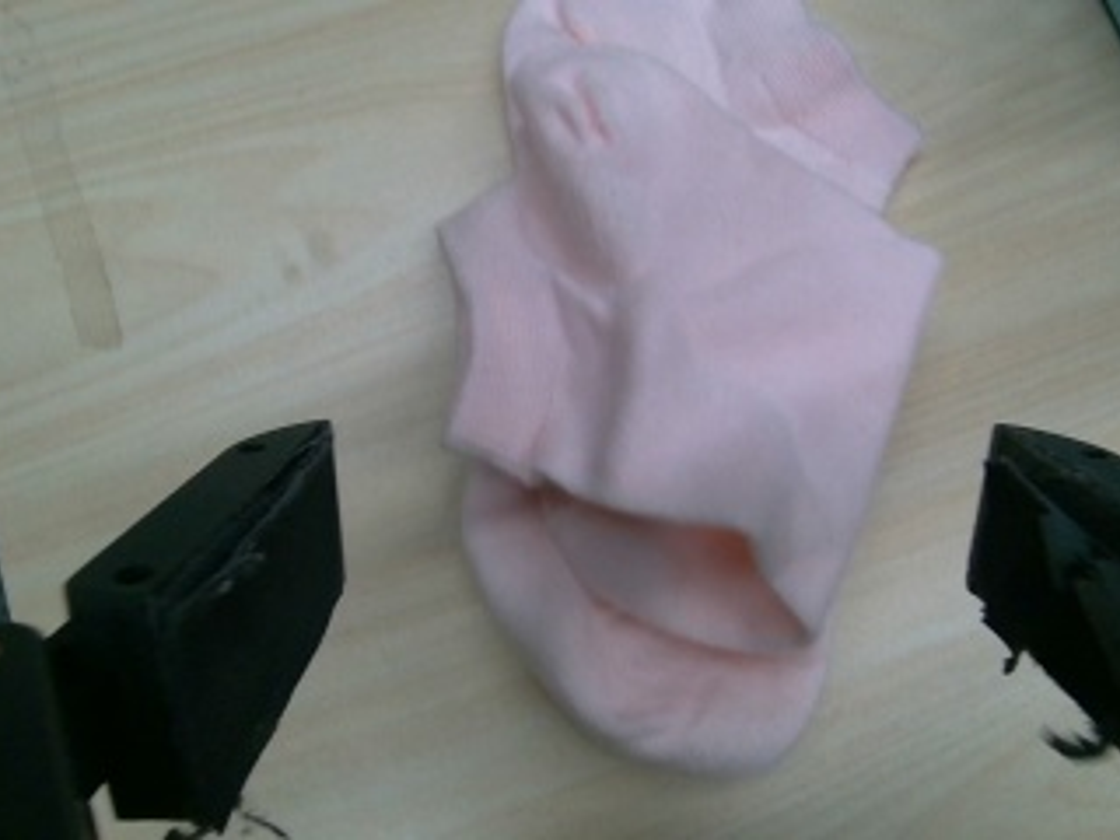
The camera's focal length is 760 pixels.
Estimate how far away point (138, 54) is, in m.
0.181
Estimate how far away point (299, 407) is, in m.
0.169
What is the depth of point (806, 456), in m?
0.137
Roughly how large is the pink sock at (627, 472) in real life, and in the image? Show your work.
Physical size ≈ 12.1 cm
Opposite edges: (563, 701), (728, 118)
Apparent size = sqrt((728 - 563)^2 + (701 - 118)^2) = 606 px
